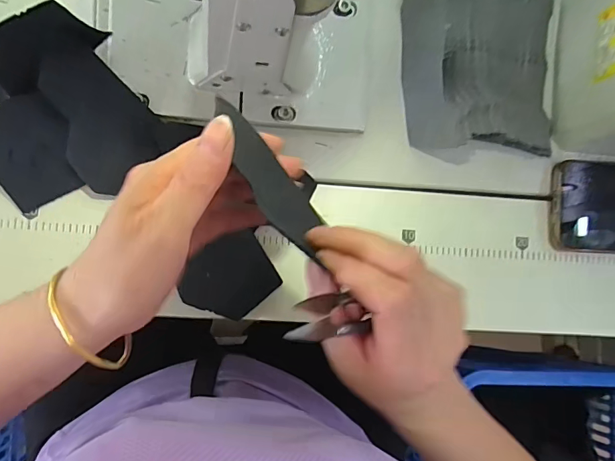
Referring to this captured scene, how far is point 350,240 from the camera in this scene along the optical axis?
21.3 centimetres

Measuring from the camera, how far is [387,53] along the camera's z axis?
370 millimetres

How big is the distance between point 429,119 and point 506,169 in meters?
0.081

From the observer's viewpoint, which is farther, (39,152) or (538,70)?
(538,70)

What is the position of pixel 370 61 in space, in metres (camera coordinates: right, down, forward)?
(0.047, -0.132, 0.367)

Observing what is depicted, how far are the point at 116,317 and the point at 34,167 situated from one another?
0.603 feet

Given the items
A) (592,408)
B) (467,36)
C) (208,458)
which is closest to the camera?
(208,458)

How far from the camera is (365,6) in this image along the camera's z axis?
1.205 ft

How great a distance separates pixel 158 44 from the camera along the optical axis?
328 mm

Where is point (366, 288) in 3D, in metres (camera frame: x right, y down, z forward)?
(0.025, 0.027, 0.199)

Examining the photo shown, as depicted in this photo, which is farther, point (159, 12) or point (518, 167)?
point (518, 167)

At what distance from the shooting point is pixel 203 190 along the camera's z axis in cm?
19.7

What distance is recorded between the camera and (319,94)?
35.8cm

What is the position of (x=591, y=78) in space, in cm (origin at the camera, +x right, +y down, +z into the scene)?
(20.7, -11.0, 36.1)

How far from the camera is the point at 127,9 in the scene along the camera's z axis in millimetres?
327

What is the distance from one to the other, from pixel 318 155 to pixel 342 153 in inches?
0.75

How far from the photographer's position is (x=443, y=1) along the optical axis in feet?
1.205

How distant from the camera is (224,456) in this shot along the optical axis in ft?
0.613

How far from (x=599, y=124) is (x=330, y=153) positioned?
0.196 m

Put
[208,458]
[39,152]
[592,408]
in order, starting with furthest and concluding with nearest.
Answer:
[592,408] → [39,152] → [208,458]

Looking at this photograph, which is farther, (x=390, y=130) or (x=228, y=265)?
(x=390, y=130)

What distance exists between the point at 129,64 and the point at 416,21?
22.5 centimetres

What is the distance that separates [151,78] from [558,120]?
32.8 cm
